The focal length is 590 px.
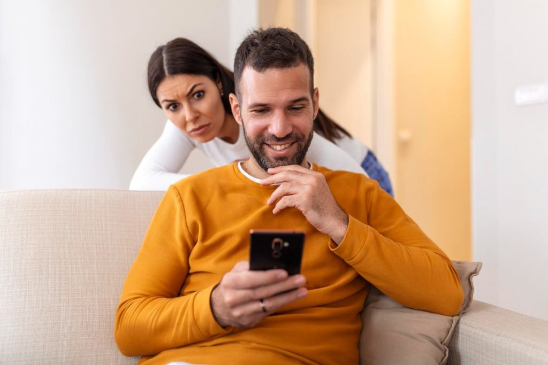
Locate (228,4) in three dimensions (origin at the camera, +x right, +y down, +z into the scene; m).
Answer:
(-0.29, -1.13, 3.75)

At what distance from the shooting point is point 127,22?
11.3 feet

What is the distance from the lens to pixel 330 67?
4195mm

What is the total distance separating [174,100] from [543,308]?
162cm

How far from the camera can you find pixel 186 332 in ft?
3.67

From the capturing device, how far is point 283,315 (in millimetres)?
1191

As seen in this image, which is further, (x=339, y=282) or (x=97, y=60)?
(x=97, y=60)

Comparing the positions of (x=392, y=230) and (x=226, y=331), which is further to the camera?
(x=392, y=230)

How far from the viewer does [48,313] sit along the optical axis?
1.28 m

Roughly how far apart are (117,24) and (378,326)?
2.71m

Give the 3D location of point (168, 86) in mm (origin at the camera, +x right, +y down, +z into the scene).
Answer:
(-338, -308, 1896)

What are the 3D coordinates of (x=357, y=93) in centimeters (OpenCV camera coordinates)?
(60, -65, 428)

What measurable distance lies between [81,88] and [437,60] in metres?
2.59

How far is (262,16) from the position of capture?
358 centimetres

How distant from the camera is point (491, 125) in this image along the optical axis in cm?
254

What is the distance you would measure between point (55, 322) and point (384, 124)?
10.7 feet

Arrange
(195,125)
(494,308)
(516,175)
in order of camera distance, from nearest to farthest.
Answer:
(494,308) → (195,125) → (516,175)

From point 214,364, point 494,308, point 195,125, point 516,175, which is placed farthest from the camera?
point 516,175

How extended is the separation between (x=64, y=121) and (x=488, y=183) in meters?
2.23

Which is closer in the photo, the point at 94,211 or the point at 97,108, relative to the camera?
the point at 94,211

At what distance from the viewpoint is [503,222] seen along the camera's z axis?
2.47m

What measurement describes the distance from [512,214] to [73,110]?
234 cm

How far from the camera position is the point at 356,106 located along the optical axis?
4273 mm
